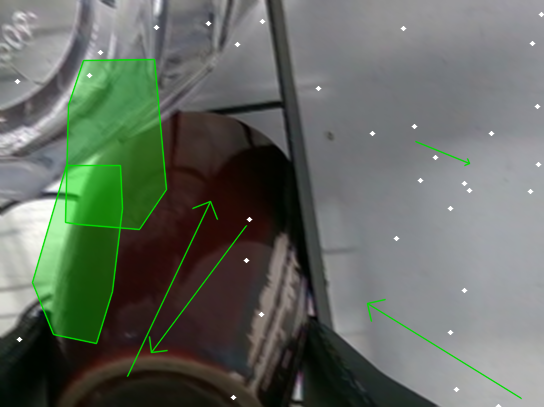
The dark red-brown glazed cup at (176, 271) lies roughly 3.0 centimeters from the fingertips.
